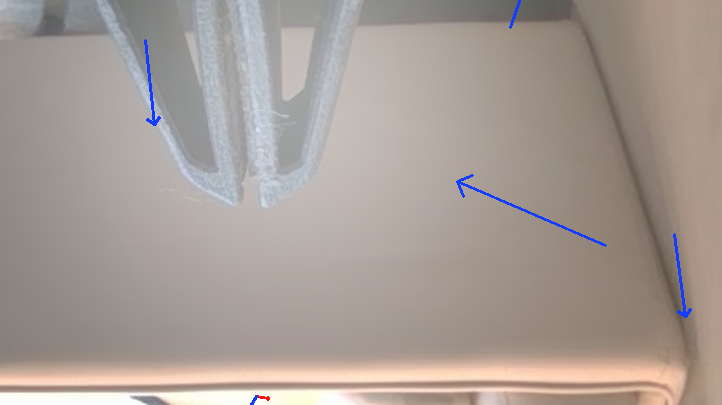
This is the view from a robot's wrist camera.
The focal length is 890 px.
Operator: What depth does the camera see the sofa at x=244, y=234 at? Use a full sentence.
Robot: The distance from the camera to the sofa at x=244, y=234 is 88.6 cm.
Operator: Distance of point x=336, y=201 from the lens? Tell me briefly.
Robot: The camera's distance to point x=336, y=201 comes out to 91.1 cm.
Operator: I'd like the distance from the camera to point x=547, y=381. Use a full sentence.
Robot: The estimated depth of point x=547, y=381 from the camera is 77.5 cm.
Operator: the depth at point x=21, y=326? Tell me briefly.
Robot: The photo places point x=21, y=326 at a depth of 81.9 cm.
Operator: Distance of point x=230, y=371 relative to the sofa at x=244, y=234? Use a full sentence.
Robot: As the crow flies, the sofa at x=244, y=234 to point x=230, y=371 is 15.2 cm.
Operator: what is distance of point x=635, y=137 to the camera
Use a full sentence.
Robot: Relative to the camera, point x=635, y=137 sits at a depth of 91.6 cm.
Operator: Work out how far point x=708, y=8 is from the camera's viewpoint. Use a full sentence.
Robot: Seen from the camera, point x=708, y=8 lies at a depth of 69.6 cm.
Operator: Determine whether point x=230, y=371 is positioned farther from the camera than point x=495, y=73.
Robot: No.
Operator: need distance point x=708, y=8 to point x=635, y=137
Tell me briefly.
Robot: From point x=708, y=8 to point x=635, y=137 it is 23.6 cm.
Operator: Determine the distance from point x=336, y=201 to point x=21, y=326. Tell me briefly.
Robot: distance from point x=336, y=201 to point x=21, y=326 is roughly 32.1 cm
